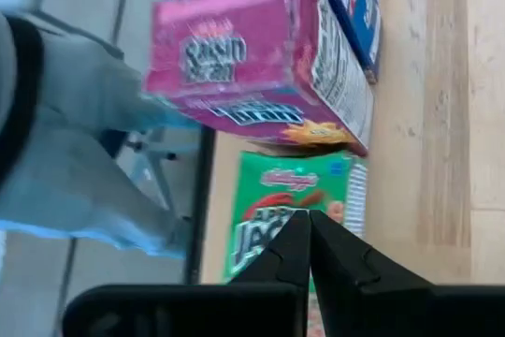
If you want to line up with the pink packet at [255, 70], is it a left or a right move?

left

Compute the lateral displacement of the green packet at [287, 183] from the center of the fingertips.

5 mm to the left

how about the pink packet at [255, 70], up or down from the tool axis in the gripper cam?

up

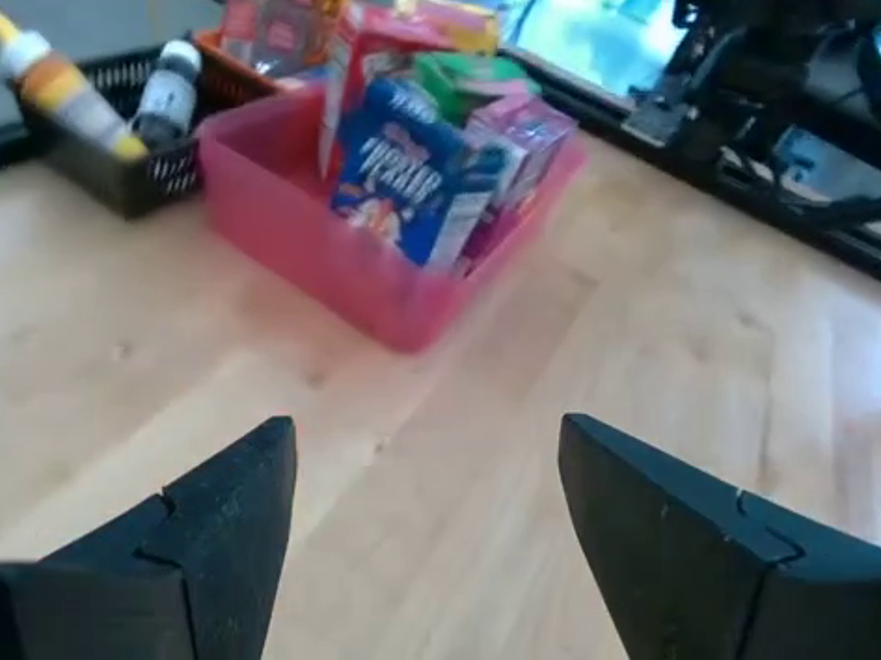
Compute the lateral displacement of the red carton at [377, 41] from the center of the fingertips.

6 mm to the left

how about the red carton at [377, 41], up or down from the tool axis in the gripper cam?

up

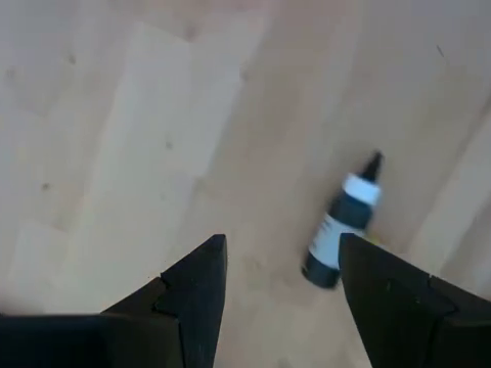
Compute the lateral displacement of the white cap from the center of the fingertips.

79 mm to the right

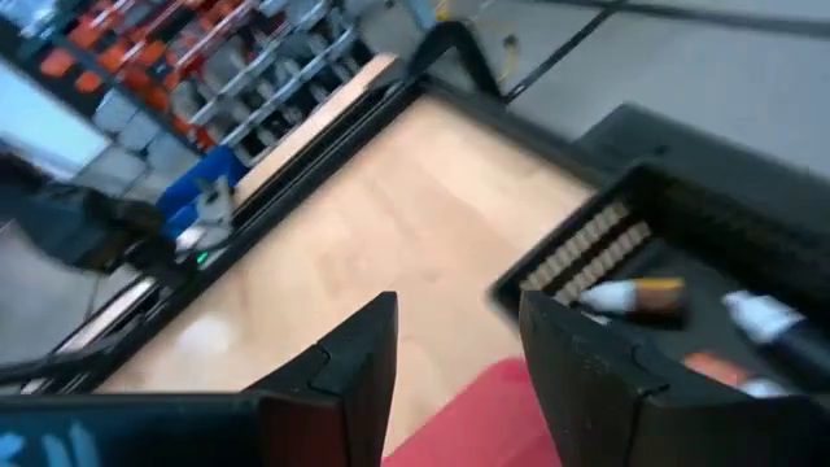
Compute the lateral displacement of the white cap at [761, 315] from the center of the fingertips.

142 mm to the right

